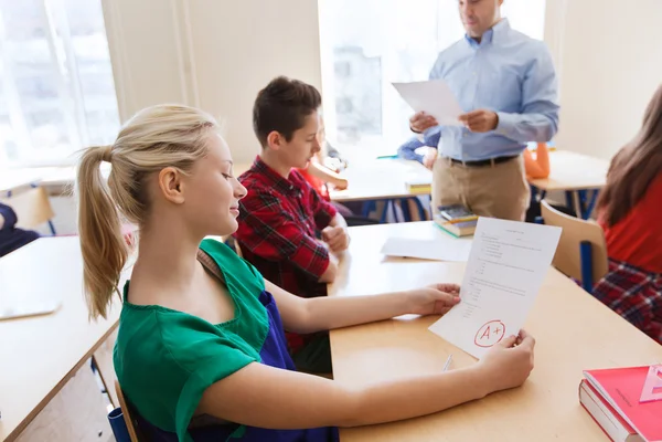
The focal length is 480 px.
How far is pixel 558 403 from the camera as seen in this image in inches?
32.0

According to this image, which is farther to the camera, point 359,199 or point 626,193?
point 359,199

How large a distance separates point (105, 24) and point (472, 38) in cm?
253

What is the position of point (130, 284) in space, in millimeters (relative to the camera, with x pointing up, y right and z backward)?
(-105, -332, -799)

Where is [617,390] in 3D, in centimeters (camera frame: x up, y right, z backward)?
(-26, 45, -75)

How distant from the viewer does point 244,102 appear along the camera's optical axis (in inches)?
140

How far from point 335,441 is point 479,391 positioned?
311mm

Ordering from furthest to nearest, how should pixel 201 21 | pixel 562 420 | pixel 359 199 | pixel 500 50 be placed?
1. pixel 201 21
2. pixel 359 199
3. pixel 500 50
4. pixel 562 420

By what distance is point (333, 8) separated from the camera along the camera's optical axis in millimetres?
3492

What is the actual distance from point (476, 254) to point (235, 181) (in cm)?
54

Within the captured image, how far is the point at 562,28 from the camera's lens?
3523 millimetres

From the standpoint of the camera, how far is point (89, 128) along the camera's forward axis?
3682mm

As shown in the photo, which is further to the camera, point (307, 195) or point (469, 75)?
point (469, 75)

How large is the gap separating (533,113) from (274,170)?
1.24 meters

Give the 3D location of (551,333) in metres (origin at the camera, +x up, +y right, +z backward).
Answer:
(-0.24, 0.48, -1.04)

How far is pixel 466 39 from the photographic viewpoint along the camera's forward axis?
2238mm

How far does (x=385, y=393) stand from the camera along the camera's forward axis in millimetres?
774

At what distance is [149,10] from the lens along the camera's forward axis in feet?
10.9

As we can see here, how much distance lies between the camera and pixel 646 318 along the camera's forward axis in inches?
60.0

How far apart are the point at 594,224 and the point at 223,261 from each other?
3.91ft

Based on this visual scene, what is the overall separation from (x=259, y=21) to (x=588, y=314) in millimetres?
3016

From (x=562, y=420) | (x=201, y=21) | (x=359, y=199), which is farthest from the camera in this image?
(x=201, y=21)

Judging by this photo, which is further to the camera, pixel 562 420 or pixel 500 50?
pixel 500 50
